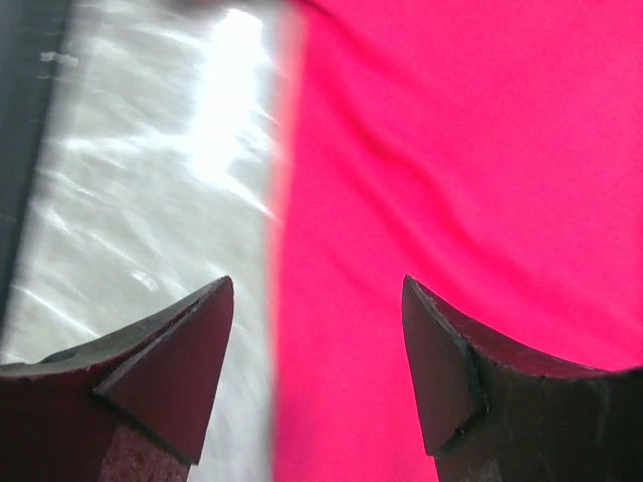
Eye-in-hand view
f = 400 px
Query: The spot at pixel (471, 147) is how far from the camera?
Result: 26.2 cm
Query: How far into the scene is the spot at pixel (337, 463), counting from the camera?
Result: 25.2 cm
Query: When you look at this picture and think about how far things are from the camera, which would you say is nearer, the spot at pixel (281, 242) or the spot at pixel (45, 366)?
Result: The spot at pixel (45, 366)
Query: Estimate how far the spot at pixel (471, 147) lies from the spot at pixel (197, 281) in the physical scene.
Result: 19.9 cm
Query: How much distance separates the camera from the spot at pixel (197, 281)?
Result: 25.1 cm
